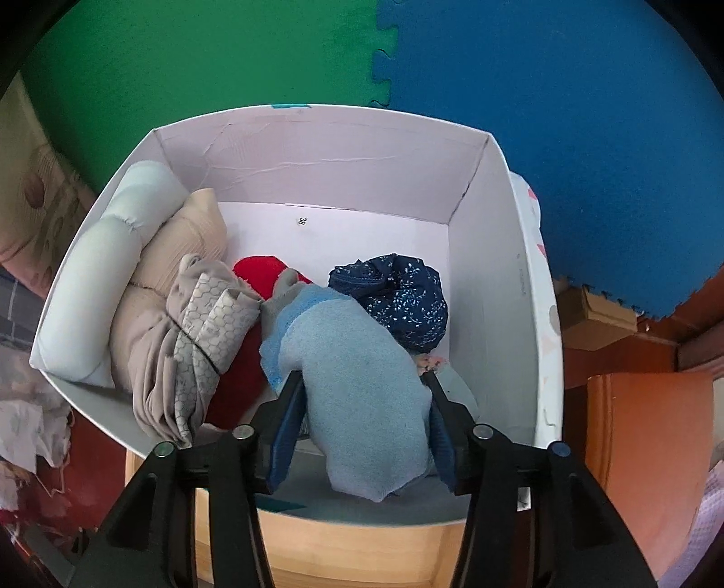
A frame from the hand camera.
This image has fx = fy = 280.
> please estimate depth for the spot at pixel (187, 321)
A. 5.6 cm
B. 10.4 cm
B. 10.4 cm
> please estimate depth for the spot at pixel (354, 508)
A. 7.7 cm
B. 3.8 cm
A. 7.7 cm
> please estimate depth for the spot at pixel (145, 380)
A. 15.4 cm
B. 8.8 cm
B. 8.8 cm
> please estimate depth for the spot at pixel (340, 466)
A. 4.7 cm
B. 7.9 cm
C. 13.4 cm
B. 7.9 cm
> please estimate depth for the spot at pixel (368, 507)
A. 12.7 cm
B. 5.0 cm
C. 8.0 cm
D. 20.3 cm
C. 8.0 cm
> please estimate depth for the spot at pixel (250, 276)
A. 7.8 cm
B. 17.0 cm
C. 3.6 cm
B. 17.0 cm
